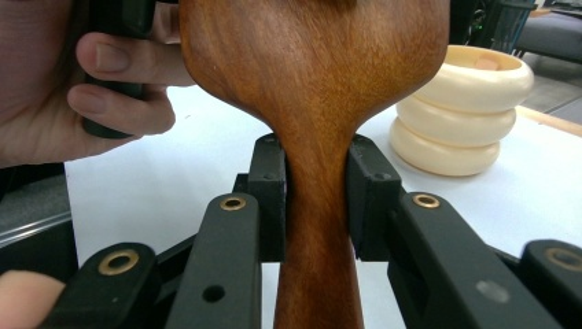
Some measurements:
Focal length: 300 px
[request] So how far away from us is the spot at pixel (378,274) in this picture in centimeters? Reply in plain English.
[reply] Looking through the camera, the spot at pixel (378,274) is about 19.3cm away.
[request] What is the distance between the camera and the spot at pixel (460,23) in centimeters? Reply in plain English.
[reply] Relative to the camera, the spot at pixel (460,23) sits at a depth of 132.0cm.
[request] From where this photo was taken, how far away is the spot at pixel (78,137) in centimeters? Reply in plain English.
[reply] The spot at pixel (78,137) is at a depth of 15.1cm.
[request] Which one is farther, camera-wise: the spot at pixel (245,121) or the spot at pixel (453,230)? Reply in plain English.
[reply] Of the spot at pixel (245,121) and the spot at pixel (453,230), the one sitting further away is the spot at pixel (245,121).
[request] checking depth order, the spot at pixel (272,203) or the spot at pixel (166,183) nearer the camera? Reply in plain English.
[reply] Of the spot at pixel (272,203) and the spot at pixel (166,183), the camera is closer to the spot at pixel (272,203).
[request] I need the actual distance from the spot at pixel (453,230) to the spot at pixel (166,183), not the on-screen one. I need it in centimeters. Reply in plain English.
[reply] The spot at pixel (453,230) and the spot at pixel (166,183) are 24.9cm apart.
